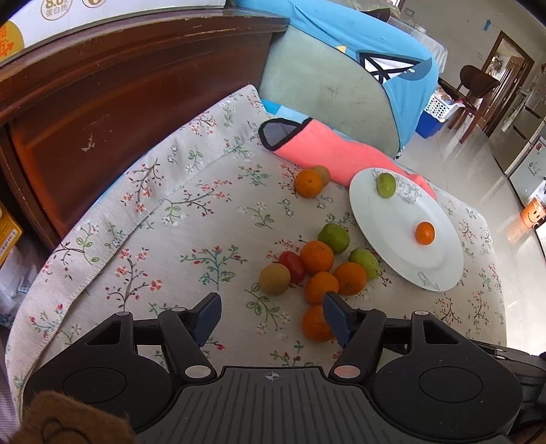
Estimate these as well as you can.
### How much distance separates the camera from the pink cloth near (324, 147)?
Depth: 337 millimetres.

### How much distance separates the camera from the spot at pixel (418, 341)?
Depth: 69 millimetres.

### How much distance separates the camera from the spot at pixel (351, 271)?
Depth: 223 millimetres.

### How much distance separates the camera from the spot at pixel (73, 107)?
Depth: 132 millimetres.

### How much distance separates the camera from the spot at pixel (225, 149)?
Depth: 321 millimetres.

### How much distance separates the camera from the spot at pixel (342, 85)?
Depth: 403 millimetres.

